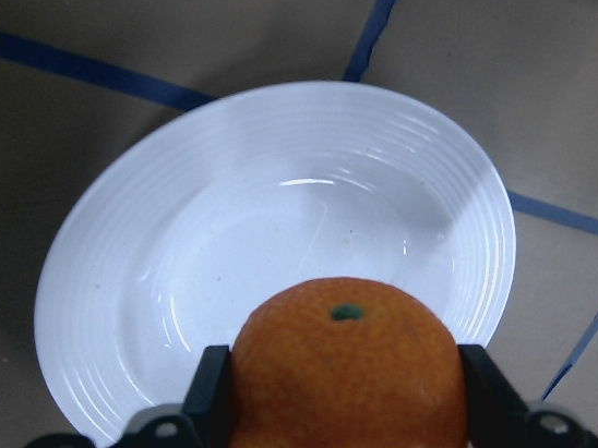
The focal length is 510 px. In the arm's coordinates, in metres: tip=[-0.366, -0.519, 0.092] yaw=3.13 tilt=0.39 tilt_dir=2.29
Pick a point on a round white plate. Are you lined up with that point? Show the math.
Round white plate: at (274, 186)
Where the gripper would land: (275, 234)
Error right in the image ~ -0.001 m
Error up in the image ~ 0.028 m
Image right, in the arm's axes = (cos(yaw), sin(yaw)) = (cos(3.13), sin(3.13)) = (-1.000, 0.012)
Image up, in the arm's axes = (-sin(yaw), cos(yaw)) = (-0.012, -1.000)
Move = error right * image right + error up * image up = -0.001 * (-1.000, 0.012) + 0.028 * (-0.012, -1.000) = (0.001, -0.028) m
New position = tip + move = (-0.366, -0.519) + (0.001, -0.028) = (-0.365, -0.547) m
Distance to move = sqrt(0.001**2 + (-0.028)**2) = 0.028 m
Lined up (within 0.02 m)? 0.028 >= 0.02, so no
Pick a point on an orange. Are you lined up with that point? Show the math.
Orange: at (345, 363)
Where the gripper would land: (275, 234)
Error right in the image ~ -0.005 m, after correcting for the viewing angle (in raw pixels, the point is right of the landing spot)
Error up in the image ~ 0.021 m, after correcting for the viewing angle (in raw pixels, the point is below the landing spot)
Image right, in the arm's axes = (cos(yaw), sin(yaw)) = (cos(3.13), sin(3.13)) = (-1.000, 0.012)
Image up, in the arm's axes = (-sin(yaw), cos(yaw)) = (-0.012, -1.000)
Move = error right * image right + error up * image up = -0.005 * (-1.000, 0.012) + 0.021 * (-0.012, -1.000) = (0.005, -0.021) m
New position = tip + move = (-0.366, -0.519) + (0.005, -0.021) = (-0.361, -0.540) m
Distance to move = sqrt(0.005**2 + (-0.021)**2) = 0.022 m
Lined up (within 0.02 m)? 0.022 >= 0.02, so no
